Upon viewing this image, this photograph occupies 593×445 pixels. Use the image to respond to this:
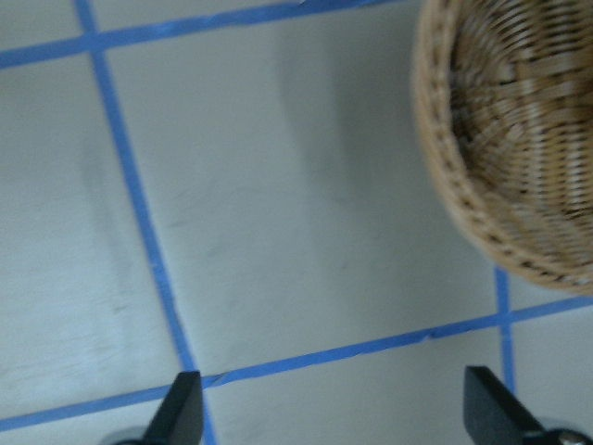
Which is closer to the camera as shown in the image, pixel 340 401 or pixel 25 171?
pixel 25 171

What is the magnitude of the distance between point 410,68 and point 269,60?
0.09m

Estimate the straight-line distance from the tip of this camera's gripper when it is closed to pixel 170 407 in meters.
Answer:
0.06

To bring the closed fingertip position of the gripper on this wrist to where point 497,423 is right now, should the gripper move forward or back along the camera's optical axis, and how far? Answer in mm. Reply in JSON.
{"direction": "back", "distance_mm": 40}

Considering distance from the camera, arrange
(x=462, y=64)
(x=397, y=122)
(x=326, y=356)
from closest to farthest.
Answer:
(x=462, y=64)
(x=397, y=122)
(x=326, y=356)

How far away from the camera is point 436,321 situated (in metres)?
0.32

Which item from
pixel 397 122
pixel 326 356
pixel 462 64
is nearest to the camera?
pixel 462 64

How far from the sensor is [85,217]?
0.27 meters

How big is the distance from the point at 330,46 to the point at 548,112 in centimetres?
14.3

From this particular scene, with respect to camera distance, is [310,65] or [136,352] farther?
[136,352]

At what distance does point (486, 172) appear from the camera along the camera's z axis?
0.909 ft

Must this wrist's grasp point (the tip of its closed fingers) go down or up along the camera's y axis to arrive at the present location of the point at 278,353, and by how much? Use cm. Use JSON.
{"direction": "down", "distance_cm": 3.6}

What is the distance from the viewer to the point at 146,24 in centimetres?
25.1

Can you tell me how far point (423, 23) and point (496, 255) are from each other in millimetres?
124

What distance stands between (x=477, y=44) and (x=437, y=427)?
0.28 metres

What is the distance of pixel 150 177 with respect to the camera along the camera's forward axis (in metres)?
0.27

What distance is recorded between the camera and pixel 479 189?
0.907ft

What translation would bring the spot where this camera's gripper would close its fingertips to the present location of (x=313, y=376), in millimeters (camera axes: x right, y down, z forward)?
(0, 55, 157)

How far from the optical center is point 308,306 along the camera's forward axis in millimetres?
304

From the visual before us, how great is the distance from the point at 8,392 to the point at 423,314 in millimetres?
297

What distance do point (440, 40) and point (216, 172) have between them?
15.0 centimetres

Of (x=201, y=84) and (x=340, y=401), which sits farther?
(x=340, y=401)

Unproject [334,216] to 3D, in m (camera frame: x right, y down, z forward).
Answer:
(0.025, -0.005, 0.290)

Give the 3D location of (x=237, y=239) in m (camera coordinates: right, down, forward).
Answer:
(-0.040, 0.010, 0.287)

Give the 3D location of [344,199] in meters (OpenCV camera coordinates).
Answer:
(0.031, -0.016, 0.289)

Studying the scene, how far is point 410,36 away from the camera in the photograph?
268 mm

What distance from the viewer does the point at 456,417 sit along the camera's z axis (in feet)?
1.12
